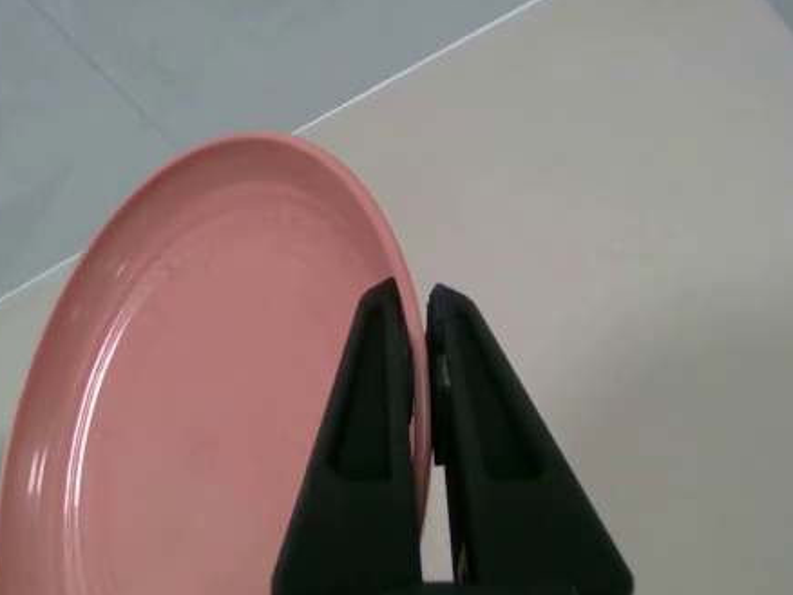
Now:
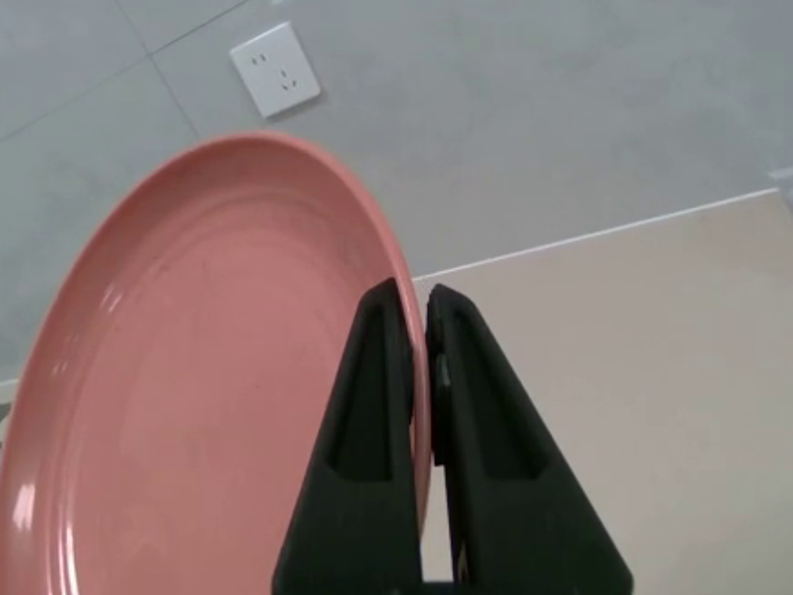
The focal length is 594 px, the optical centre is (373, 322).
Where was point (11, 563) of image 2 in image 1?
moved
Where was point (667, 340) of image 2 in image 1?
[582, 111]
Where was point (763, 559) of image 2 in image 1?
[691, 311]
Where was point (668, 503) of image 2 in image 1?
[593, 279]
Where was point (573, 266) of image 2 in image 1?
[479, 59]
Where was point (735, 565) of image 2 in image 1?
[664, 324]
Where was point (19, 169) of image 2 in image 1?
out of view
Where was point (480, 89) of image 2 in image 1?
out of view
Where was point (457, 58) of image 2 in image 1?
out of view
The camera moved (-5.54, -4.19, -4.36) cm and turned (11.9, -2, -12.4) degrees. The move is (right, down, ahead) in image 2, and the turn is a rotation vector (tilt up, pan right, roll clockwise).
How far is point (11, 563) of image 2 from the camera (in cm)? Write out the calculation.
In image 1: it moved, so can't triangulate
Depth ≈ 17.3 cm
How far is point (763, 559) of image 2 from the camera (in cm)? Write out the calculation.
In image 1: (691, 311)
Lens distortion: small
Without the rotation = (691, 311) rotated by (-11.9, 2, 12.4) degrees = (709, 511)
Shift in x = 709 - 763 = -54 px
Pixels from centre = 709 - 373 = 336 px
Depth = (focal length * move right - pixels from centre * move ahead) / shift = (594 * (-5.54) - 336 * (-4.36)) / (-54) = (-3290.76 - (-1464.96)) / (-54) = -1825.8 / (-54) = 33.8 cm
